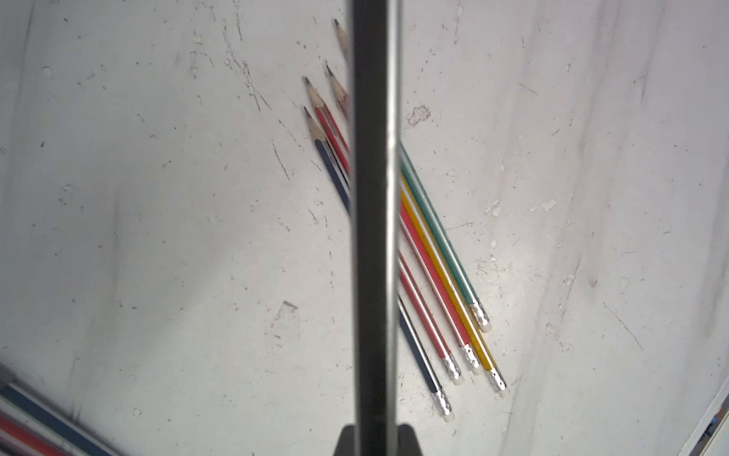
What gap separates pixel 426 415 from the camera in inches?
8.59

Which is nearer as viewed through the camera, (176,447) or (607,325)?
(176,447)

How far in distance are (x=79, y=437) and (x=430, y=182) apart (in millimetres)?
222

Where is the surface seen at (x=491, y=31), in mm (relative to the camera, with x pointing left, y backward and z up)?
(-77, -223, 111)

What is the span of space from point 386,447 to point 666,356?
274mm

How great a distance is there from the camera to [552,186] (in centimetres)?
22.9

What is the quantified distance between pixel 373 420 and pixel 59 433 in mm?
211

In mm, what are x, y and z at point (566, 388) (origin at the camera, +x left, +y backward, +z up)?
(-131, -231, -97)

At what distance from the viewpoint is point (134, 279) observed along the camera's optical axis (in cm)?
19.7

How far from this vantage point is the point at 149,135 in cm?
19.8

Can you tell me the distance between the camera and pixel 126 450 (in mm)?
197

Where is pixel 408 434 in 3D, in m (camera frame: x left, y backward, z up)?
(-0.011, -0.088, -0.047)

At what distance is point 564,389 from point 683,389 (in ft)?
0.31

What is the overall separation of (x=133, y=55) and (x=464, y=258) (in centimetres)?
20.5

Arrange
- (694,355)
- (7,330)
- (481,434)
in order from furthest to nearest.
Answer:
(694,355) → (481,434) → (7,330)

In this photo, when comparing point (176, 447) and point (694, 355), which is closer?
point (176, 447)

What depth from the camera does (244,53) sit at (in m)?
0.20

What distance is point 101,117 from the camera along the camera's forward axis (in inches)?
7.66

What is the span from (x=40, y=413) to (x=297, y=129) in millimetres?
184

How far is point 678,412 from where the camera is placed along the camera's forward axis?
0.24 m

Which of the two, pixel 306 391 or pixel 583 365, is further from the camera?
pixel 583 365

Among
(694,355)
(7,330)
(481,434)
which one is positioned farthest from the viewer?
(694,355)

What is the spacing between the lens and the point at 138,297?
7.76 inches
